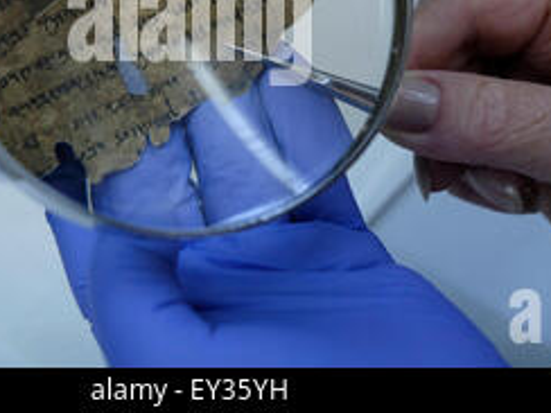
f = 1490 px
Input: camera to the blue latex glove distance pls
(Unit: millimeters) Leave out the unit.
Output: 345
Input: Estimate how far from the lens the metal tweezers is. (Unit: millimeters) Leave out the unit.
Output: 329
